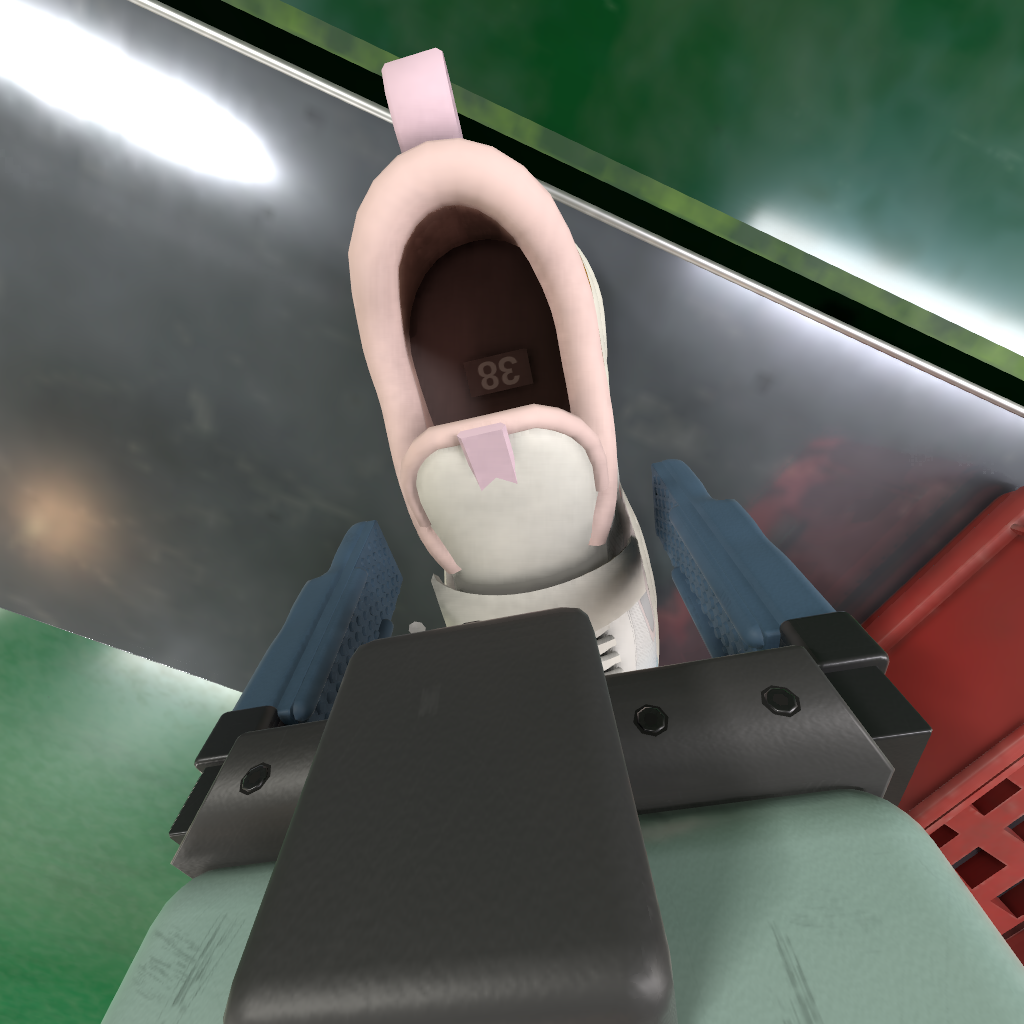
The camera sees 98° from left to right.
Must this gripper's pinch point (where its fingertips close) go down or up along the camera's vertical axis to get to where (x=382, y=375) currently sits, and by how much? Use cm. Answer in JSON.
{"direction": "up", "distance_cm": 4.3}

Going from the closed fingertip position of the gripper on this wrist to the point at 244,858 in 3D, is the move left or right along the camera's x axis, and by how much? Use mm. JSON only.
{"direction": "left", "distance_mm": 38}

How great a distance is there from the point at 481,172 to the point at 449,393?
0.10m

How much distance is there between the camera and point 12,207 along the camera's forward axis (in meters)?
0.20

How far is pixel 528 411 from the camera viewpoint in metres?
0.09

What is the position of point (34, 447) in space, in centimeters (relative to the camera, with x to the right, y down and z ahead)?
(-24.8, -3.4, 23.1)

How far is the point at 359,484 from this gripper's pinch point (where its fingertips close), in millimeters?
111

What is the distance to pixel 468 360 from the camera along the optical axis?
0.593 feet

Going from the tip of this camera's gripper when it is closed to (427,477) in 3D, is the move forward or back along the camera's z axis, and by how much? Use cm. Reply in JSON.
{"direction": "back", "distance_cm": 5.5}

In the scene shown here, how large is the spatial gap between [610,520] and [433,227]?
111 millimetres

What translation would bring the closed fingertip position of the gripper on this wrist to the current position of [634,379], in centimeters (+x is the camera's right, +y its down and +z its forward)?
(5.6, -6.8, 5.3)

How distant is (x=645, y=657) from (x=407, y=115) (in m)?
0.20

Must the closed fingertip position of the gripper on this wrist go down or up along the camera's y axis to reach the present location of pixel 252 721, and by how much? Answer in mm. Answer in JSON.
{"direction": "down", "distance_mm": 37}

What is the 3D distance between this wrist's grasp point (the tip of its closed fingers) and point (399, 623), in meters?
0.13

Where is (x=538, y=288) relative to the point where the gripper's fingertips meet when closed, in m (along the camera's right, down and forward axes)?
(0.008, -0.091, 0.013)

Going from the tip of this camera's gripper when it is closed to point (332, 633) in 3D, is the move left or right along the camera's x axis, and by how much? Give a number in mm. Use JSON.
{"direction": "left", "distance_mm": 47}

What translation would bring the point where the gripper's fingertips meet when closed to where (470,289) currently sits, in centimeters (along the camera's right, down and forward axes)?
(-1.8, -9.1, 1.5)

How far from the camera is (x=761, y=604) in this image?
0.09 metres

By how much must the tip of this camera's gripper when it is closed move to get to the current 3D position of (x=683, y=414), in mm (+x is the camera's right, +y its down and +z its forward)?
(81, -52, 57)

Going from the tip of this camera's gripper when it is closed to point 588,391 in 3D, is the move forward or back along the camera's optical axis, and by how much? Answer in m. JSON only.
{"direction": "back", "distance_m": 0.034}
